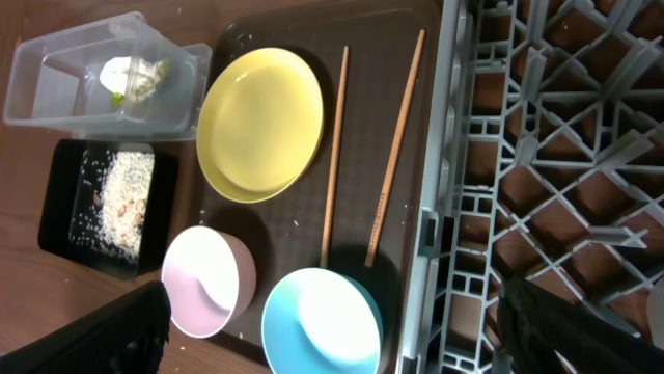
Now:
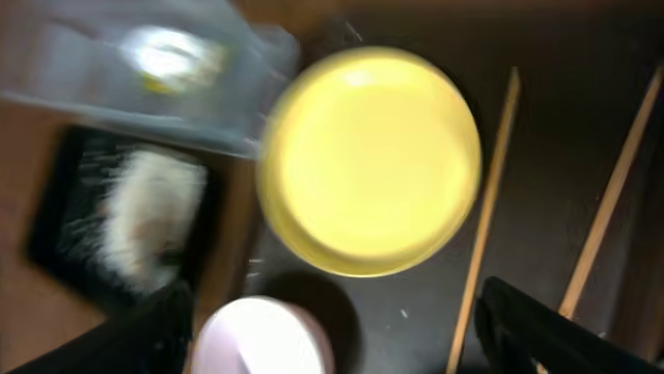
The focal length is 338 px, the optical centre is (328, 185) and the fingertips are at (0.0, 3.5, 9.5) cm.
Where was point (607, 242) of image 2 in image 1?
[403, 143]
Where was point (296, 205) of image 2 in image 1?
[222, 164]
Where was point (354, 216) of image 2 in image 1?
[259, 162]
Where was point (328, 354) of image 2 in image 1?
[249, 260]
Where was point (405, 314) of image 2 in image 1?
[296, 223]
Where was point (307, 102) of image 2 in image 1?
[223, 92]
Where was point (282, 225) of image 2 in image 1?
[216, 180]
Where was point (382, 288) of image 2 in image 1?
[280, 207]
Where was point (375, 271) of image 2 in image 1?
[270, 194]
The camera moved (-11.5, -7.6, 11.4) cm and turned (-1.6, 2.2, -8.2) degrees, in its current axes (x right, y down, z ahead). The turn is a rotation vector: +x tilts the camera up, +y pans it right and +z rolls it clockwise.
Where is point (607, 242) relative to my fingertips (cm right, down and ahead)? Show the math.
In image 1: (403, 143)
Lens distortion: small
Without the rotation = (403, 143) rotated by (1.6, -2.2, 8.2) degrees = (396, 144)
Disparity in x = 396 - 607 = -211 px
Pixels from centre = 396 - 328 = 68 px
Depth = (focal length * move right - pixels from centre * move ahead) / disparity = (338 * (-11.5) - 68 * 11.4) / (-211) = (-3887 - 775.2) / (-211) = -4662.2 / (-211) = 22.1 cm
Right of the camera: about 18.5 cm
Down from the camera: about 3.8 cm
From the fingertips = (right, down, depth) - fingertips = (18.5, 3.8, 22.1) - (0.0, 3.5, 9.5) = (18.5, 0.3, 12.6) cm
Is that point where the fingertips would close? no
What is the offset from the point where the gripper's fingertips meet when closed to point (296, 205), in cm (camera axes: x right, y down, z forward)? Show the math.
In image 1: (222, 164)
Lens distortion: small
Without the rotation = (222, 164) rotated by (1.6, -2.2, 8.2) degrees = (212, 138)
Disparity in x = 212 - 296 = -84 px
Pixels from centre = 212 - 328 = -116 px
Depth = (focal length * move right - pixels from centre * move ahead) / disparity = (338 * (-11.5) - (-116) * 11.4) / (-84) = (-3887 - (-1322.4)) / (-84) = -2564.6 / (-84) = 30.5 cm
Right of the camera = (x - centre x) * depth / focal length = (296 - 328) * 30.5 / 338 = -2.9 cm
Down from the camera = (y - centre y) * depth / focal length = (205 - 185) * 30.5 / 338 = 1.8 cm
From the fingertips = (right, down, depth) - fingertips = (-2.9, 1.8, 30.5) - (0.0, 3.5, 9.5) = (-2.9, -1.7, 21.0) cm
Is that point where the fingertips would close? no
